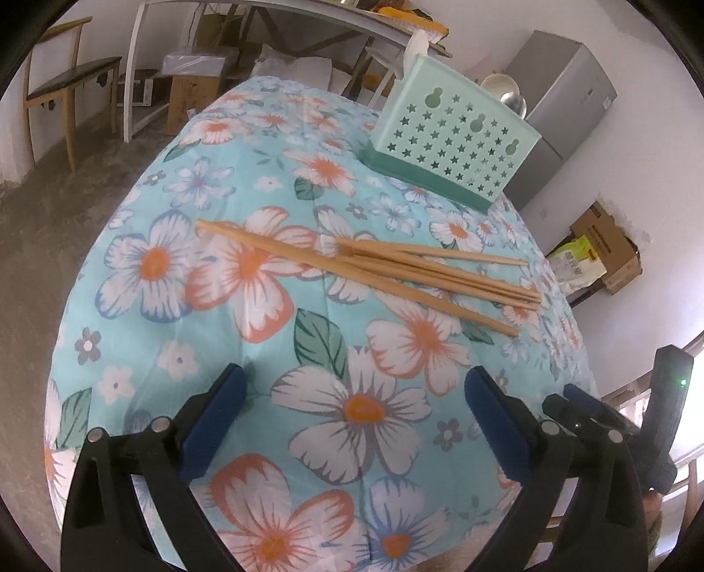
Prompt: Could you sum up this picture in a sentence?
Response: A gripper reaches over a table with a floral cloth, where several wooden sticks lie in front of a container with utensils in it.

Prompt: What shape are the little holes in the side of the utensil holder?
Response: Most of them are star-shaped.

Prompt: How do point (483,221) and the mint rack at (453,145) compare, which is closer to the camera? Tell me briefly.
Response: Should be the mint rack at (453,145).

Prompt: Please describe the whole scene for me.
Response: A table covered in a flower-patterned cloth fills most of the view, with thin wooden sticks scattered across it and a perforated holder at the far end. Behind it are a wooden chair, another table with things stored beneath it, a tall grey appliance-like cabinet and an open cardboard box. Dark gripper fingers with bluish pads reach in from the bottom.

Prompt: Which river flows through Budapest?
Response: The Danube

